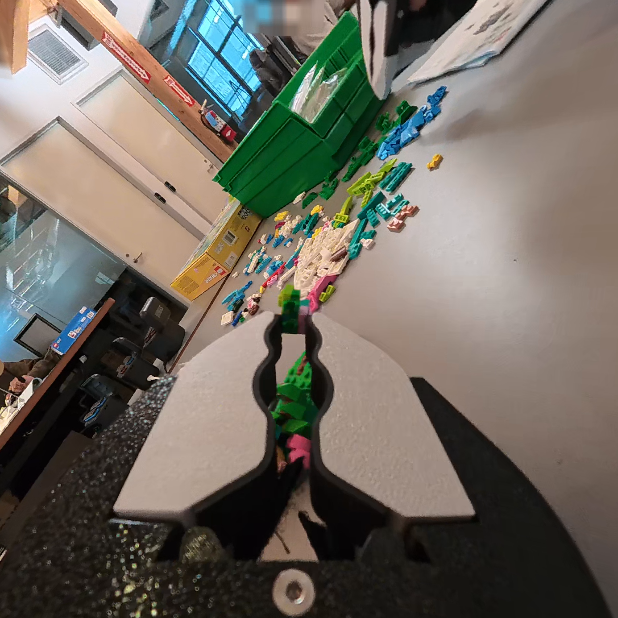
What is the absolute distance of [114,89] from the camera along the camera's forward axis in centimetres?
458.9

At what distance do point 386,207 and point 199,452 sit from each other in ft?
1.032

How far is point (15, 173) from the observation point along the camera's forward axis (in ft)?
11.803

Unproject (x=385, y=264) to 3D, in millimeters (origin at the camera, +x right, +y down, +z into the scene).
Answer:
(58, -32, 286)

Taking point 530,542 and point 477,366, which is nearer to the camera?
point 530,542

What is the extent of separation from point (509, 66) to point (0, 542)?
0.839 m

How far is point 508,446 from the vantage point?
13.2 centimetres

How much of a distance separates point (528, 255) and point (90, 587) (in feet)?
0.687

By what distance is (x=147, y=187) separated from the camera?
4.407 m

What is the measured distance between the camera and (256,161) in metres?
0.629

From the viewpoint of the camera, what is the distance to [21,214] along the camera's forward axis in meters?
3.563

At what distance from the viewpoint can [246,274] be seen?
1.941 feet

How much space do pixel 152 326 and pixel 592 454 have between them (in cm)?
60.0

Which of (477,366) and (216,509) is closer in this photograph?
(216,509)

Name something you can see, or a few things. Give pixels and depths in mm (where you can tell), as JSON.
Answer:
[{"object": "grey table", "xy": [534, 309], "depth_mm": 165}, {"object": "yellow box", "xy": [218, 258], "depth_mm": 694}, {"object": "open booklet", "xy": [501, 17]}]

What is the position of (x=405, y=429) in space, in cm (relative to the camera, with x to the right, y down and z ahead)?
(2.1, 2.7, 7.9)

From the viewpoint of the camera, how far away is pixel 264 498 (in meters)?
0.071
